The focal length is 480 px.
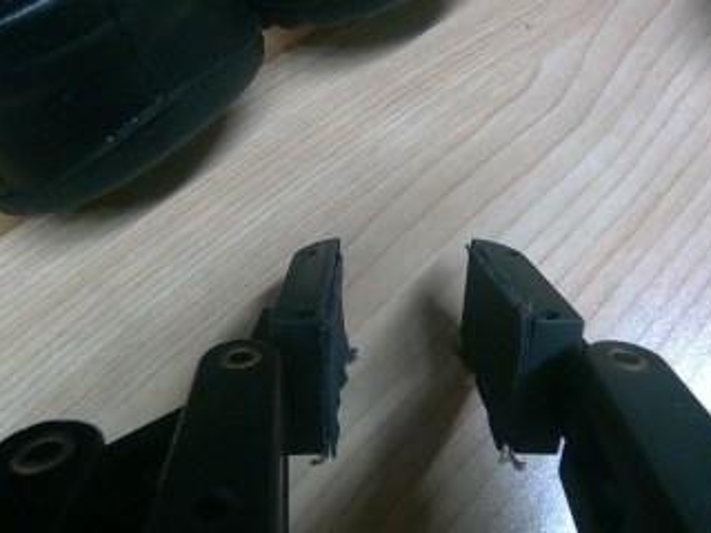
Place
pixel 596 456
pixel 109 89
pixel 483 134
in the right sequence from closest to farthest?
1. pixel 596 456
2. pixel 109 89
3. pixel 483 134

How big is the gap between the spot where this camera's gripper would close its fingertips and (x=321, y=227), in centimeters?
2.8

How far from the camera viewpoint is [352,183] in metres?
0.13

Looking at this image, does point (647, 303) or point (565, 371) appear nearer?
point (565, 371)

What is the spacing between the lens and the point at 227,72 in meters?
0.11

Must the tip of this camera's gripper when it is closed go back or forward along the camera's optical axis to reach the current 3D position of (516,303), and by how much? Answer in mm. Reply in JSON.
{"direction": "back", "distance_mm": 41}

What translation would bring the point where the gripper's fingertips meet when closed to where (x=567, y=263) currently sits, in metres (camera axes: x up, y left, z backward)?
(0.008, -0.041, -0.004)

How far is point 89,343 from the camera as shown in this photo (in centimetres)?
11.1

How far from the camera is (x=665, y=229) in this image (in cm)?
12.1

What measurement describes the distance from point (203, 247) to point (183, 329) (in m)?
0.02

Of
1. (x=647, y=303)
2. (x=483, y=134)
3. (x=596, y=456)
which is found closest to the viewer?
(x=596, y=456)

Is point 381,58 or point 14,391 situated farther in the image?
point 381,58

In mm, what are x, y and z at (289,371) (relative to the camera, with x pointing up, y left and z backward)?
(-16, 10, -72)

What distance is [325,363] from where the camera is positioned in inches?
2.83

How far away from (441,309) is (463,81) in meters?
0.07

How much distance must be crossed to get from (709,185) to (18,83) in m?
0.16

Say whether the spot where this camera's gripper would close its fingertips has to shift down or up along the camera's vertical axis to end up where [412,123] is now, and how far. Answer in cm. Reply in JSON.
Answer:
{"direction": "up", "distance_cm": 4.8}

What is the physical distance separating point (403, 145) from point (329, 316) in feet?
0.24

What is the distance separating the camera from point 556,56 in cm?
14.7

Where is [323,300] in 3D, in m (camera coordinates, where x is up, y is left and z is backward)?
(-0.005, 0.005, -0.075)

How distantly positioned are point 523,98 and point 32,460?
5.52 inches

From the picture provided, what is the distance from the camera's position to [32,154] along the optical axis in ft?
0.30

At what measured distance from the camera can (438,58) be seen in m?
0.15

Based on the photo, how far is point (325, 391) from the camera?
0.240 feet

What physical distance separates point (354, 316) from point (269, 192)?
0.04 meters

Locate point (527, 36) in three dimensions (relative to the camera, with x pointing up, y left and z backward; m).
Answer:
(0.073, -0.054, -0.151)
